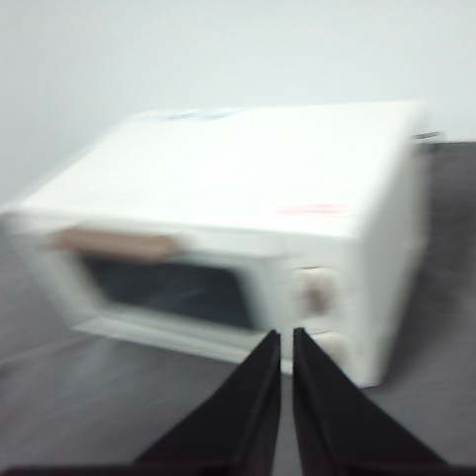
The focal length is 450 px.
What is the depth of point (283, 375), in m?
0.451
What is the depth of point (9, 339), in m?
0.594
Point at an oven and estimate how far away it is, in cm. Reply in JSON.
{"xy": [247, 227], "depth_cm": 32.6}
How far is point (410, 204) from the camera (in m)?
0.439
